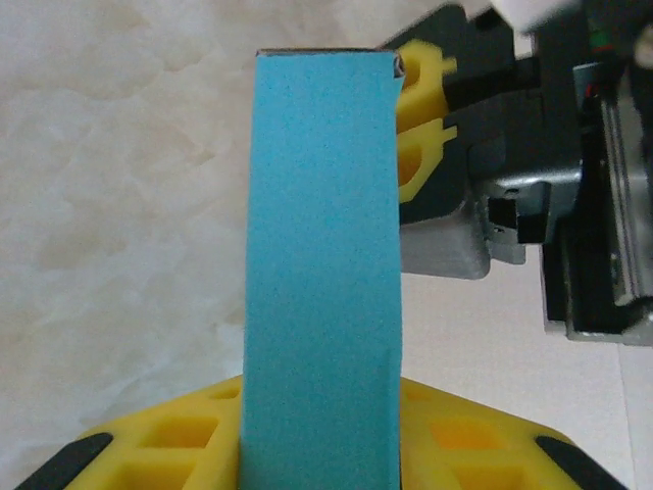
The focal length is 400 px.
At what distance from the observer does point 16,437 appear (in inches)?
6.05

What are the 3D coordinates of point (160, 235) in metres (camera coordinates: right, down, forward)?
(-0.071, -0.006, 0.179)

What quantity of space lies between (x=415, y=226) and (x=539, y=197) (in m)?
0.028

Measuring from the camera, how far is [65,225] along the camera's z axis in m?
0.165

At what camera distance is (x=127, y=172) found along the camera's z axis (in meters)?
0.176

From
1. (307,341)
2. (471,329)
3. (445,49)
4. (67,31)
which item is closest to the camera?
(307,341)

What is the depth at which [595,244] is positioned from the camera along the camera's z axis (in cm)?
9.0

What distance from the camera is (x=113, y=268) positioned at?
171mm

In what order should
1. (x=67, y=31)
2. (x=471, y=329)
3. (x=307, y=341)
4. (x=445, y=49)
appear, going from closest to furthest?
(x=307, y=341) → (x=445, y=49) → (x=67, y=31) → (x=471, y=329)

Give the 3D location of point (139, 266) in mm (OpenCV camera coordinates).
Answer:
(-79, 8, 175)

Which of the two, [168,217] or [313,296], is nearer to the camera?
[313,296]

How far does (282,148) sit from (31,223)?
0.144 meters

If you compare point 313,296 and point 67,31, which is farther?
point 67,31

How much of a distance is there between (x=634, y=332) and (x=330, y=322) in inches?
2.45

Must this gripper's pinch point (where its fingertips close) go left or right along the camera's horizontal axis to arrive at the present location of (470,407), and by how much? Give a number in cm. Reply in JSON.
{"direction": "right", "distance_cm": 2.7}

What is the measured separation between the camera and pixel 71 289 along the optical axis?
16.4 cm

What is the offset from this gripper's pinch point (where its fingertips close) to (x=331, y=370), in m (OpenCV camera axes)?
(0.001, -0.014, -0.028)

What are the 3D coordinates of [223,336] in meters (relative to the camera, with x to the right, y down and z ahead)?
(-0.044, 0.041, 0.185)

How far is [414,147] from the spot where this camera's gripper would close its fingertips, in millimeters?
64

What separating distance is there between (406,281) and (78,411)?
0.166 metres

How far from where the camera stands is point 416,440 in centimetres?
6.3

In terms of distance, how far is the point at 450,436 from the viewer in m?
0.071

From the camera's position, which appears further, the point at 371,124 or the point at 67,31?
the point at 67,31

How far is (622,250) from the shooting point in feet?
0.242

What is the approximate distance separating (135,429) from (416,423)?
0.155ft

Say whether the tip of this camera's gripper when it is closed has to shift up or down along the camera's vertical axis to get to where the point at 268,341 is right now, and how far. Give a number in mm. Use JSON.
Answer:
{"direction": "up", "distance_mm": 19}
